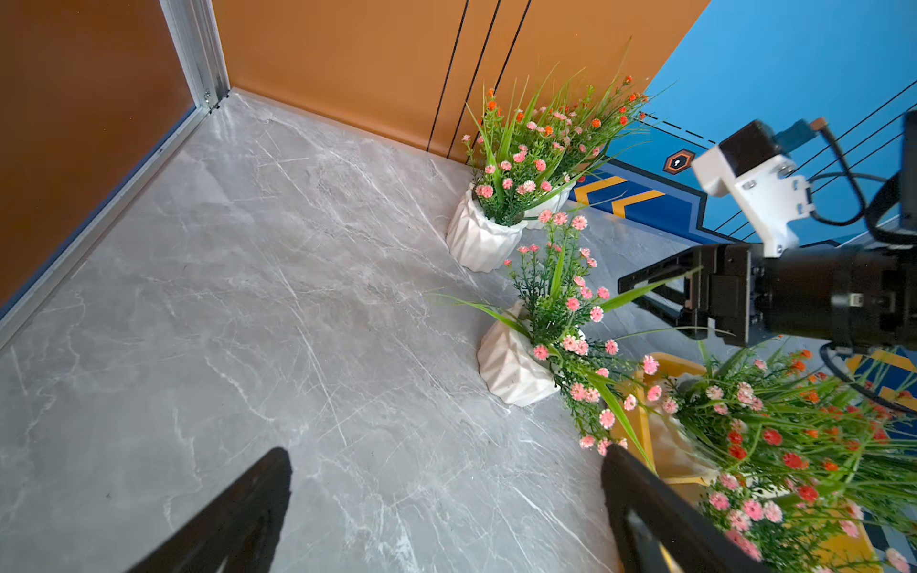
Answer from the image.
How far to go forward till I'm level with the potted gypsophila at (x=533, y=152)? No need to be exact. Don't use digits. Twenty-nine centimetres
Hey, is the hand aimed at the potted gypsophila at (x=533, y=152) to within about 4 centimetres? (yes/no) No
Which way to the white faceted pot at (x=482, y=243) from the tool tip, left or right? Right
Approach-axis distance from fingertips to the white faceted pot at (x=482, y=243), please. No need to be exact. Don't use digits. Thirty-one centimetres
